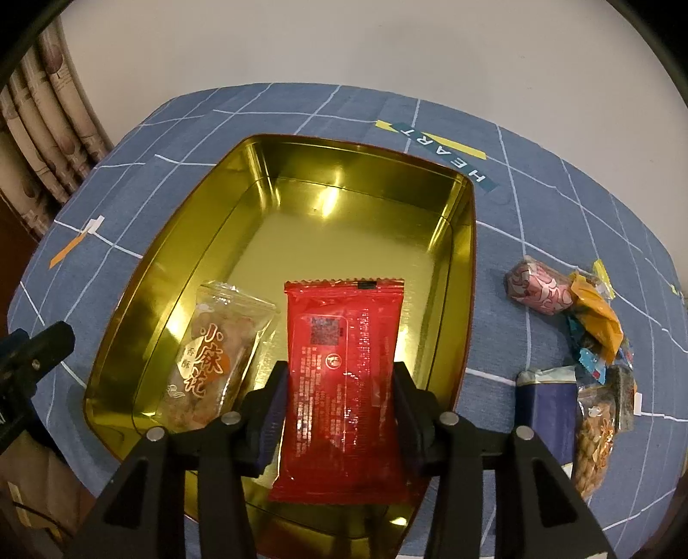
Input: Figure out whether the gold-lined rectangular metal tin @ 241,241 or the gold tin @ 181,241 is nearer the camera.
Output: the gold tin
Input: Pick the farther one: the flat red foil snack packet @ 344,370 or the blue grid-patterned tablecloth @ 538,207.
Output: the blue grid-patterned tablecloth
Input: What's the distance to the spot at 173,330 from the camera position (millimeters)?
Output: 154 mm
Input: Tell me the distance between the camera and the spot at 431,276. [millimeters]
Output: 172 mm
Input: what depth is the spot at 294,336 at
[millimeters]
Output: 117 mm
Input: distance the blue grid-patterned tablecloth @ 538,207 and the flat red foil snack packet @ 344,370
[millimeters]
Output: 265 mm
